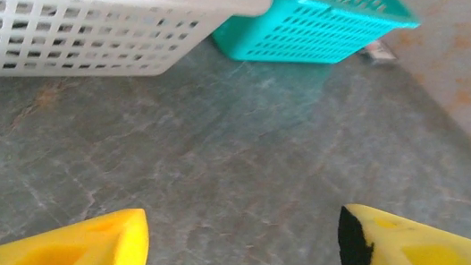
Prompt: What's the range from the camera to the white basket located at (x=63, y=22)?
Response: Around 17.7 centimeters

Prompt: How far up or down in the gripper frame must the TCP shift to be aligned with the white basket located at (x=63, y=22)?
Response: Up 2.8 centimeters

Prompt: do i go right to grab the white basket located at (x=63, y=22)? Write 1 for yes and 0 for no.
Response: 0

